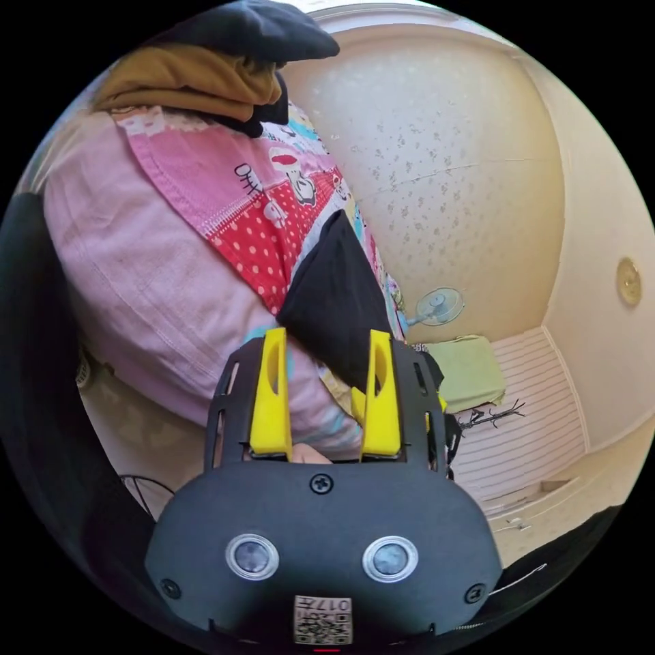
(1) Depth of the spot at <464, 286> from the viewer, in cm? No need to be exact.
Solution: That's 186 cm.
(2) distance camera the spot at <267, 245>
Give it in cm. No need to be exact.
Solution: The depth is 24 cm.
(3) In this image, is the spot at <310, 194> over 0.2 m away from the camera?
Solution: Yes
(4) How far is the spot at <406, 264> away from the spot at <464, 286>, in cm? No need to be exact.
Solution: About 79 cm.
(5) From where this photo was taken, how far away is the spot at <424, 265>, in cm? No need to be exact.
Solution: The depth is 180 cm.
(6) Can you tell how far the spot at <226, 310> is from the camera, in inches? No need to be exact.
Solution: I'd say 7 in.
